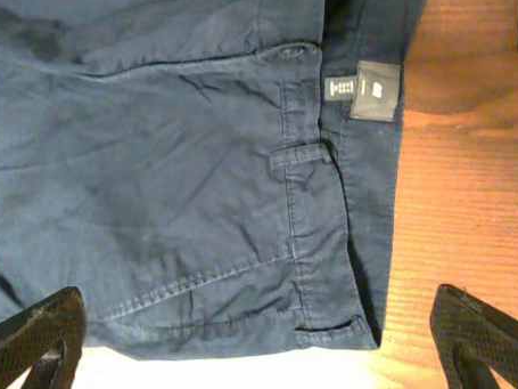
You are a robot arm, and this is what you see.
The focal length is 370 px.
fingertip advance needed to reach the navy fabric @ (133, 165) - 8.1 inches
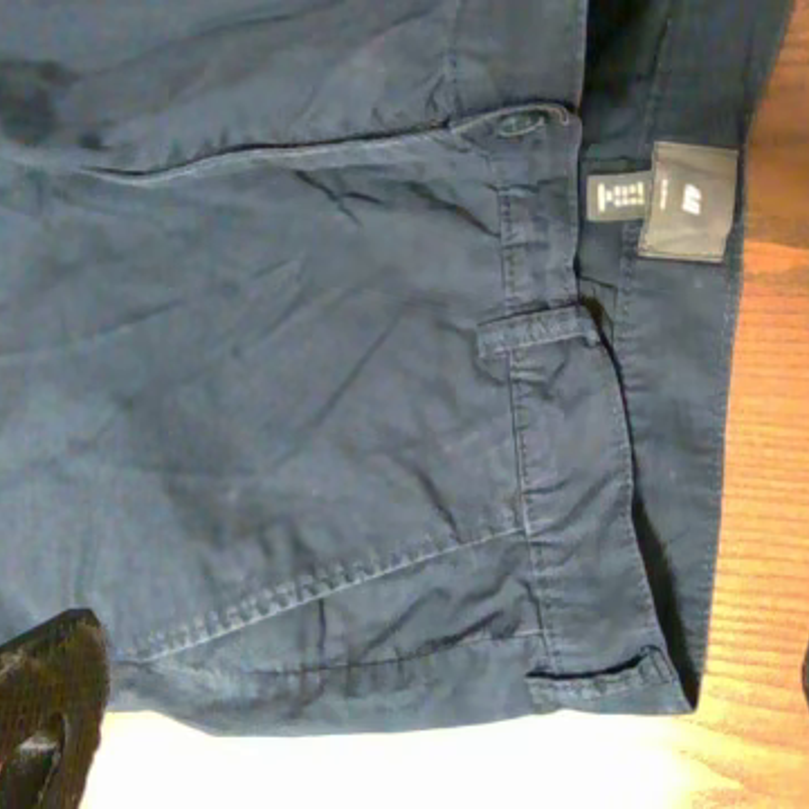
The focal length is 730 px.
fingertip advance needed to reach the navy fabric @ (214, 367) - 8.0 inches
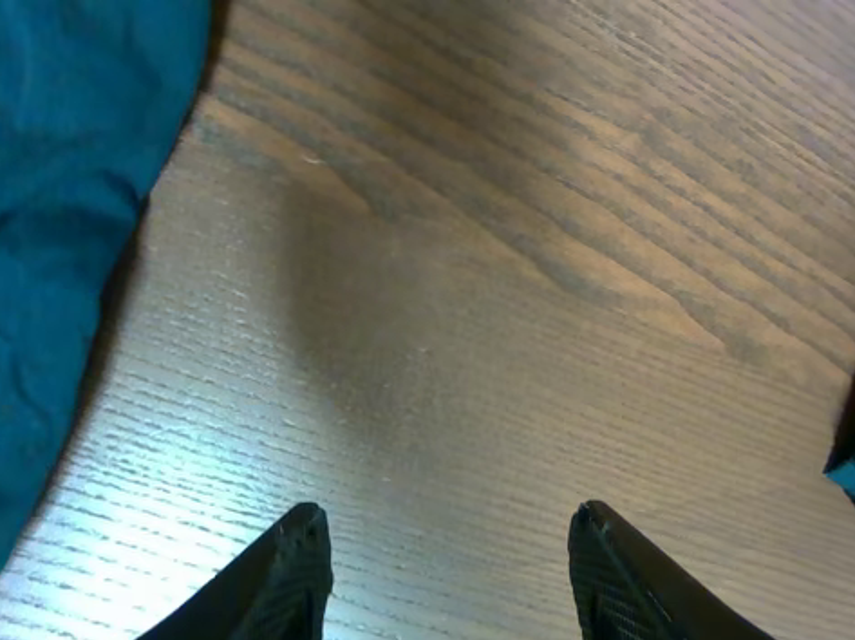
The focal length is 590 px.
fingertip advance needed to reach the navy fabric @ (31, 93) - 3.9 inches
